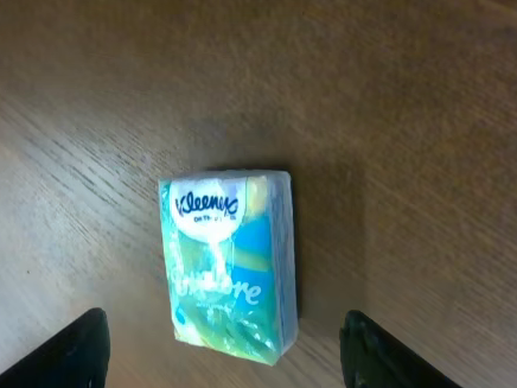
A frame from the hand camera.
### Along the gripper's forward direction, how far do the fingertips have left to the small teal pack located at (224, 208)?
0.056 m

